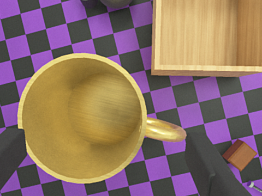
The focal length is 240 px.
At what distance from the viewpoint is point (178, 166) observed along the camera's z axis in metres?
0.273

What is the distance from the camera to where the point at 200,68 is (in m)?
0.212

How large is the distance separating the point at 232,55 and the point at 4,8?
263 millimetres

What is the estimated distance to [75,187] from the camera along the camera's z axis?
277 mm

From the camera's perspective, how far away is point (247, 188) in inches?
10.68

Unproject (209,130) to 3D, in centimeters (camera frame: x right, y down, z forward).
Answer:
(8.7, 3.7, 27.2)

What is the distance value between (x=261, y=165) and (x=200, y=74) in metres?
0.122

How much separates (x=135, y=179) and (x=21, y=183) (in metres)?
0.132

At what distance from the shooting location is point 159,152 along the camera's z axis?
27.4 cm

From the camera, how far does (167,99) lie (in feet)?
0.895

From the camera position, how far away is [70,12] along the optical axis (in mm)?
275

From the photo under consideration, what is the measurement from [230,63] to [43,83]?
195 mm

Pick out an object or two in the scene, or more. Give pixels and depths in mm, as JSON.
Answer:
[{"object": "block", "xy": [239, 154], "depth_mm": 252}, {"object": "mug", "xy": [87, 118], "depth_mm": 272}, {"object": "bin", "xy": [209, 37], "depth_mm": 268}, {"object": "bolt", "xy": [251, 185], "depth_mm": 264}]

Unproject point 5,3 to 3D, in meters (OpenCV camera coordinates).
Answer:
(-0.145, -0.109, 0.277)

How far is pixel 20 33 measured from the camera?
277 mm
